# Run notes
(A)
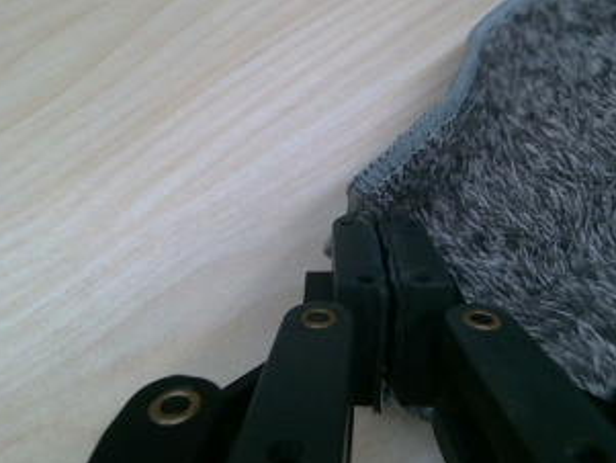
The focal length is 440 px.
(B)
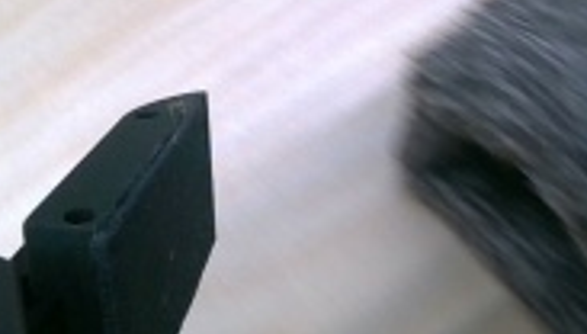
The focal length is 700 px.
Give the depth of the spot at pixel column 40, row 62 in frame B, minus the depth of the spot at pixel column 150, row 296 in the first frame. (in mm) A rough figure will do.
43

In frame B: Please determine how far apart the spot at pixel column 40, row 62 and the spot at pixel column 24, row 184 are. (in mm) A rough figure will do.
31

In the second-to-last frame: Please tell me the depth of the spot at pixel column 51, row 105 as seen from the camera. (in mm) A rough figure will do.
152

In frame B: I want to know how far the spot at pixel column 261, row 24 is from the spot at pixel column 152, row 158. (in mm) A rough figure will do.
90

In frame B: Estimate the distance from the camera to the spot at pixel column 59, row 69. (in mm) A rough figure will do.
169

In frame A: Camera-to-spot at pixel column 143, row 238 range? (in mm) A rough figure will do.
134

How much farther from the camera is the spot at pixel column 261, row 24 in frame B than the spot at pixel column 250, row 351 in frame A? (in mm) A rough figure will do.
46

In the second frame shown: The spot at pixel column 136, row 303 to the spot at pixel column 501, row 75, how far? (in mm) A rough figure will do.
97

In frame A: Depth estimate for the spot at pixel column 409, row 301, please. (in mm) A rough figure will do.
78

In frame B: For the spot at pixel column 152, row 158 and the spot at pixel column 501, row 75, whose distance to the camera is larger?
spot at pixel column 501, row 75

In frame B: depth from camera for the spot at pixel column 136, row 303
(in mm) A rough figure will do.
78

